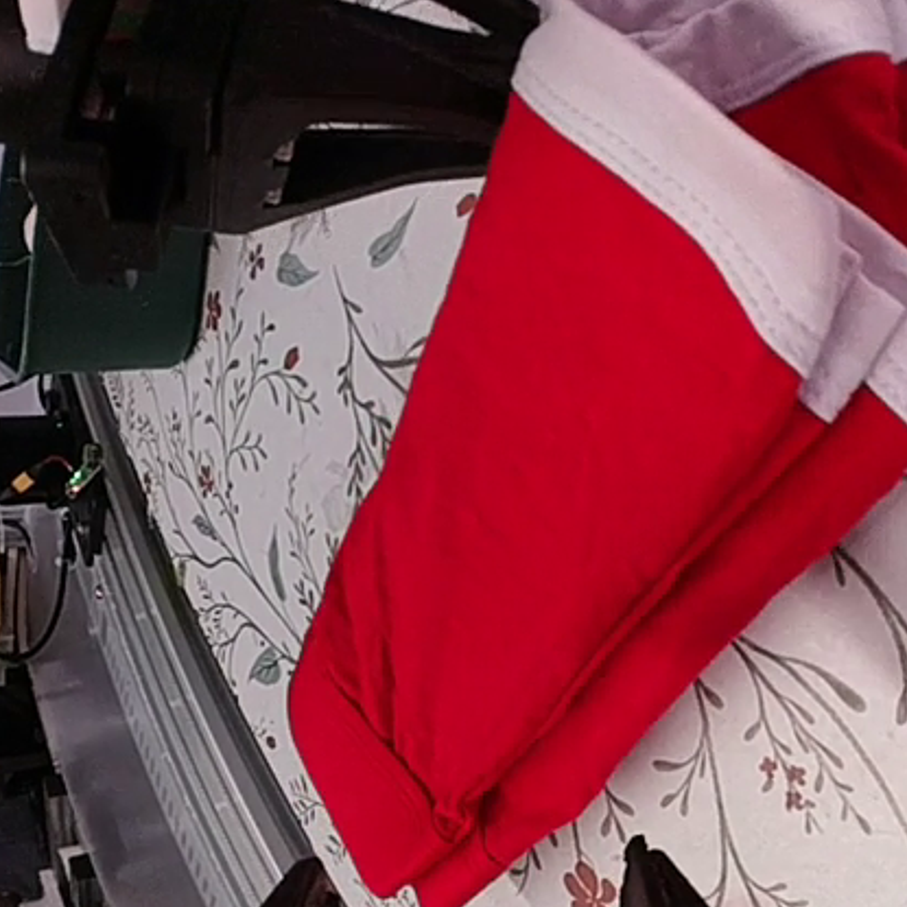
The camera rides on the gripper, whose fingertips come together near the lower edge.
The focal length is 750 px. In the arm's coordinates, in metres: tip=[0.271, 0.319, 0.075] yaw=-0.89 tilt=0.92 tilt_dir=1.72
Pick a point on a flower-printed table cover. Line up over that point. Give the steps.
Flower-printed table cover: pixel (905, 785)
Going straight down, the gripper lands at: (729, 753)
Gap right in the image ≈ 0.038 m
Gap up in the image ≈ 0.000 m
Image right, in the arm's axes = (cos(yaw), sin(yaw)) = (cos(-0.89), sin(-0.89)) = (0.629, -0.777)
Image up, in the arm's axes = (-sin(yaw), cos(yaw)) = (0.777, 0.629)
Move = gap right × image right + gap up × image up = 0.038 × (0.629, -0.777) + 0.000 × (0.777, 0.629) = (0.024, -0.030) m
Target = tip + move = (0.271, 0.319) + (0.024, -0.030) = (0.295, 0.289) m
Length of the move = √(0.024² + (-0.030)²) = 0.038 m
Already lined up (within 0.02 m)? 0.038 ≥ 0.02, so no
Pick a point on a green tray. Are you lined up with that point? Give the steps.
Green tray: pixel (51, 324)
Going straight down, the gripper lands at: (729, 753)
Gap right in the image ≈ -0.252 m
Gap up in the image ≈ 0.128 m
Image right, in the arm's axes = (cos(yaw), sin(yaw)) = (cos(-0.89), sin(-0.89)) = (0.629, -0.777)
Image up, in the arm's axes = (-sin(yaw), cos(yaw)) = (0.777, 0.629)
Move = gap right × image right + gap up × image up = -0.252 × (0.629, -0.777) + 0.128 × (0.777, 0.629) = (-0.059, 0.276) m
Target = tip + move = (0.271, 0.319) + (-0.059, 0.276) = (0.212, 0.595) m
Length of the move = √((-0.059)² + 0.276²) = 0.282 m
Lined up (within 0.02 m)? 0.282 ≥ 0.02, so no
